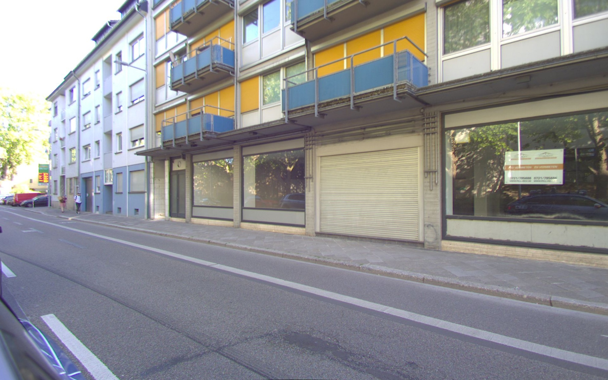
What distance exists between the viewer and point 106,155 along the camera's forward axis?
81.2 feet

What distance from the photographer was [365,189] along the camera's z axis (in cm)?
929

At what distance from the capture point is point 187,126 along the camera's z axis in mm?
13108

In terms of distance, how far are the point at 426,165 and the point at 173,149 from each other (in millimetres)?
12035

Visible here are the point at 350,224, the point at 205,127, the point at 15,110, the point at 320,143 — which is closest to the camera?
the point at 350,224

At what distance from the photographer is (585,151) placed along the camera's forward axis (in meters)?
12.1

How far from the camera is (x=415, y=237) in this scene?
828cm

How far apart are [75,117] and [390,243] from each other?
109 ft

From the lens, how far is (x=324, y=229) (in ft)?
33.6

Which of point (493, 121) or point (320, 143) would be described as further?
point (320, 143)

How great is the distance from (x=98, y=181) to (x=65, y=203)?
7.08m

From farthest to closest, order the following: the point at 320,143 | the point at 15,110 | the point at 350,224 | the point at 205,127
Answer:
the point at 15,110 → the point at 205,127 → the point at 320,143 → the point at 350,224

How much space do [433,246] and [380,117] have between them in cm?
363

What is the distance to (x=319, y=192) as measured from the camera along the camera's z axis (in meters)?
10.4

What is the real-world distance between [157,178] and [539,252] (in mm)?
18050

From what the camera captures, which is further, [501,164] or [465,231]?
[501,164]

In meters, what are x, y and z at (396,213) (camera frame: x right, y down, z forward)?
(2.66, 0.65, 8.63)

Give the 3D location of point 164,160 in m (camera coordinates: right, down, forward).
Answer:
(-7.80, -1.63, 18.24)

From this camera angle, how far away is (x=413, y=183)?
329 inches

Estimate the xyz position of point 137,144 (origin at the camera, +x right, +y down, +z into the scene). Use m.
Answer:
(-10.40, -2.79, 20.29)

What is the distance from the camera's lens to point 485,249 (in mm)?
7176

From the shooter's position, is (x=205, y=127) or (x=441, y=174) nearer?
(x=441, y=174)

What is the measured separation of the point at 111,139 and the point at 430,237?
2557 centimetres
